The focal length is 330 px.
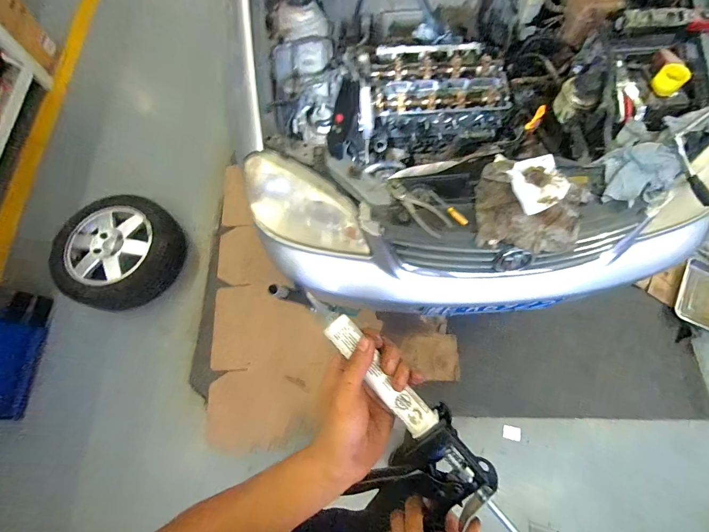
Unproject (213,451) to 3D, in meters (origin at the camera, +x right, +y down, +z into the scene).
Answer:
(-0.652, 0.859, 1.521)

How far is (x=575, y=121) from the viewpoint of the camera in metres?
1.00

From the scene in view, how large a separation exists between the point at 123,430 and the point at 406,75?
6.122ft

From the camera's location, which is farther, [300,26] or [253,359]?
[253,359]

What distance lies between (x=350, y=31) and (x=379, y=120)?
1.689 feet

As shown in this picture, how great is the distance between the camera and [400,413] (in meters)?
0.33

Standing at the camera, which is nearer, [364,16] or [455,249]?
[455,249]

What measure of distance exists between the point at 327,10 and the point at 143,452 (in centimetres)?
194.3

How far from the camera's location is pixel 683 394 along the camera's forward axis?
1.50m

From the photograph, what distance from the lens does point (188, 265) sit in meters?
1.72

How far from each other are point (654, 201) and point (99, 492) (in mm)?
2255

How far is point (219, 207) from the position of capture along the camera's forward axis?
1798mm

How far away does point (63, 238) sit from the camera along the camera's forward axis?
5.160 ft

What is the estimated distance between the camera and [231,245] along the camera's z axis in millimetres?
1768

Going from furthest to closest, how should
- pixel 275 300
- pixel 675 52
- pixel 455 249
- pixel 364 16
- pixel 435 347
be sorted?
pixel 275 300 → pixel 435 347 → pixel 364 16 → pixel 675 52 → pixel 455 249

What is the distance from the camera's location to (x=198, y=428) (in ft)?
4.99

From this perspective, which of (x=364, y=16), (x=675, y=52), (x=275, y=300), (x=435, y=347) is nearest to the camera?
(x=675, y=52)

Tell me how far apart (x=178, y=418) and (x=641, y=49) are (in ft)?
7.28

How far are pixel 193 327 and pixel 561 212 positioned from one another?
5.321 ft

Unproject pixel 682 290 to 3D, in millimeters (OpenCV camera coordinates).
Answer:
(1607, 119, 1611)

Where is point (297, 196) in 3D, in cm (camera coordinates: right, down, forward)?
(-16.2, -20.0, 93.8)

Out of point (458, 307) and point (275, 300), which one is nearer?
point (458, 307)

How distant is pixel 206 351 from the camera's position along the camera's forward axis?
162.3 cm
